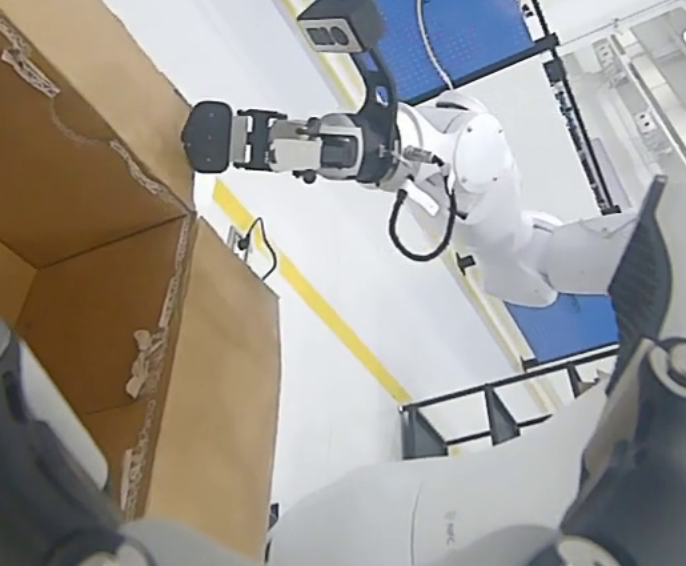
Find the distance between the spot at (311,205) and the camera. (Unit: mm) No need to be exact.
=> 2651 millimeters
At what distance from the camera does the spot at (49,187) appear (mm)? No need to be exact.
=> 442 millimeters
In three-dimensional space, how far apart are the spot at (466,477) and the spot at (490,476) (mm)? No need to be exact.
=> 28 millimeters
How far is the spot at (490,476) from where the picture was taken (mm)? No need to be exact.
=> 584 millimeters
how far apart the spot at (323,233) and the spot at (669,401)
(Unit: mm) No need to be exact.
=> 2615 millimeters
